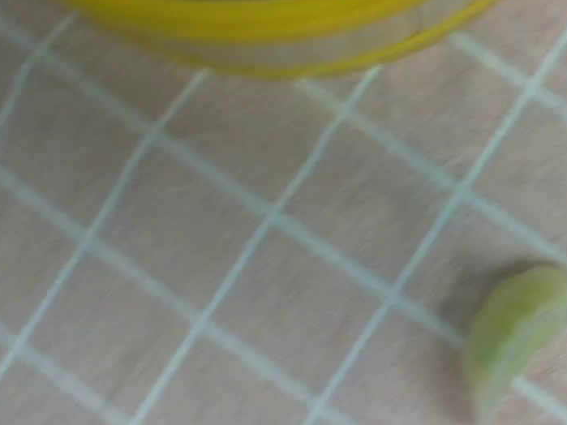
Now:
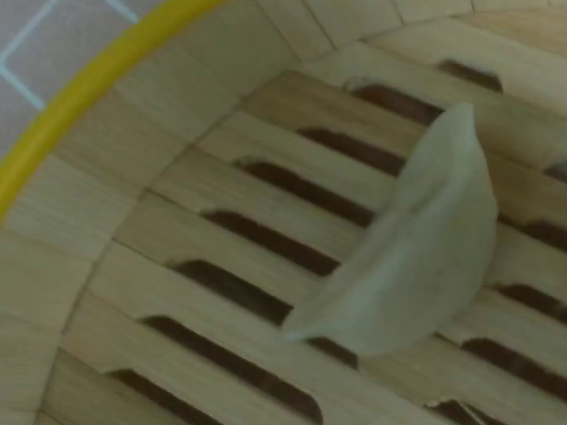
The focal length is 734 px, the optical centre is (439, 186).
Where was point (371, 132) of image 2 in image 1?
out of view
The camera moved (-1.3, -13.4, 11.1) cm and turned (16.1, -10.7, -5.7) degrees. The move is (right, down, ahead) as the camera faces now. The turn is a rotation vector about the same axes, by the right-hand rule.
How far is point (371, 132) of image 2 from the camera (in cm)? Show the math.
In image 1: out of view, so can't triangulate
Estimated depth: about 19.7 cm
